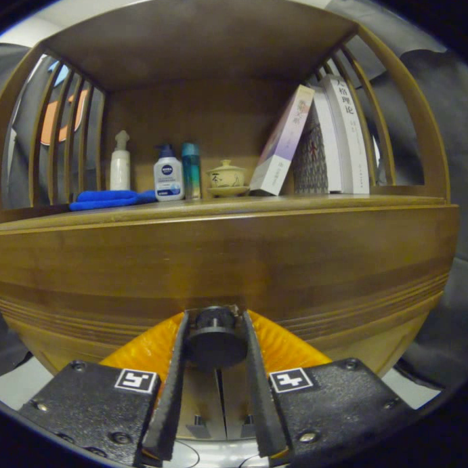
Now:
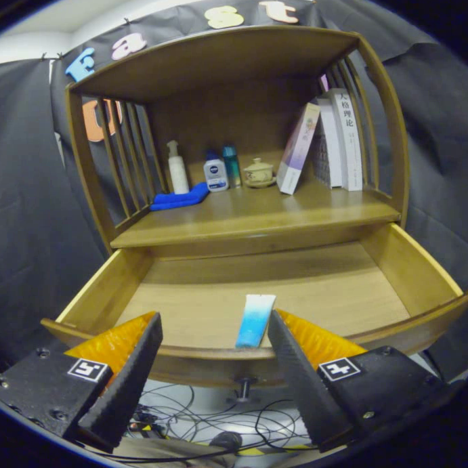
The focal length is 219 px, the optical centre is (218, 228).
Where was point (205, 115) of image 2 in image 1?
[170, 109]
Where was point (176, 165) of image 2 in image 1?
[119, 160]
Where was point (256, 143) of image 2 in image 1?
[227, 148]
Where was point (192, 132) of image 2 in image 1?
[151, 128]
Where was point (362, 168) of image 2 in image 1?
[368, 168]
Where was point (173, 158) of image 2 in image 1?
[118, 152]
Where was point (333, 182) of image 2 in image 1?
[330, 185]
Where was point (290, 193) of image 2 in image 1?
[273, 192]
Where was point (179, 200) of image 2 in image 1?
[111, 198]
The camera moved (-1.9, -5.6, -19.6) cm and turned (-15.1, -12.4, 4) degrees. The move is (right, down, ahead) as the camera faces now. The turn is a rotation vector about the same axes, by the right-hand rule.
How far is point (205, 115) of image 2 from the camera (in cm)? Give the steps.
Match in image 1: (170, 109)
Lens distortion: too large to triangulate
Depth by eye ≈ 56.2 cm
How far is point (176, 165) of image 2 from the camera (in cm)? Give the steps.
Match in image 1: (119, 160)
Lens distortion: too large to triangulate
Depth by eye ≈ 60.3 cm
